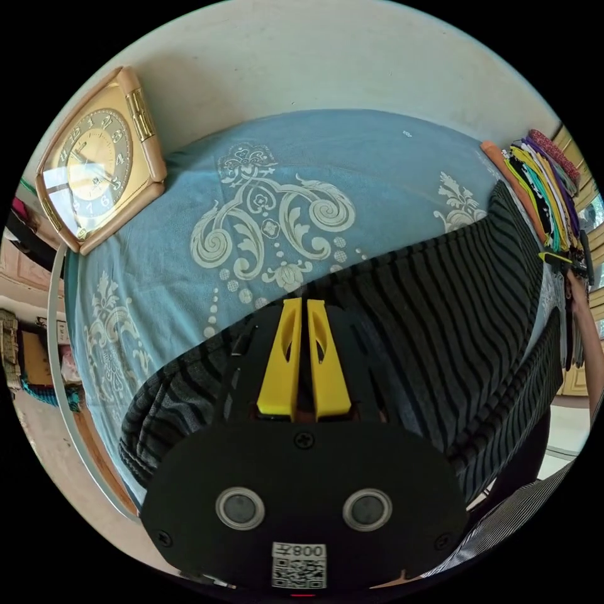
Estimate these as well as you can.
Camera distance of the surface at (187, 275)? (Unit: centimeters) Answer in JSON. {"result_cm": 25}
Depth to the surface at (150, 279), please. (Unit: centimeters) Answer in JSON. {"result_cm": 25}
How far into the scene is the surface at (406, 345), counting from the camera? (Unit: centimeters) Answer in JSON. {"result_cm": 21}
Depth estimate for the surface at (285, 246), please. (Unit: centimeters) Answer in JSON. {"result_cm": 25}
Guess how far the surface at (178, 299) is from the lens. (Unit: centimeters) Answer in JSON. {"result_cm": 25}
Can you tell how far the surface at (426, 195) is from the camera? (Unit: centimeters) Answer in JSON. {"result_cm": 26}
How far is the surface at (160, 288) from me, looking through this camera? (Unit: centimeters) Answer in JSON. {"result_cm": 25}
